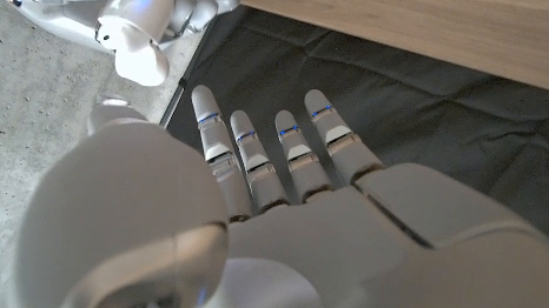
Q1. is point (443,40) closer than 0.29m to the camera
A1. no

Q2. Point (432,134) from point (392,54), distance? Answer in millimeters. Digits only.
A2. 152

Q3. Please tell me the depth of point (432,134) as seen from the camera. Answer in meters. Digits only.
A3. 0.47

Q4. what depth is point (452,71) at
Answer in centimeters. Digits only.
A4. 47

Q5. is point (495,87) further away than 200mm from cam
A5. yes

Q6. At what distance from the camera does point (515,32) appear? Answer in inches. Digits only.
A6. 13

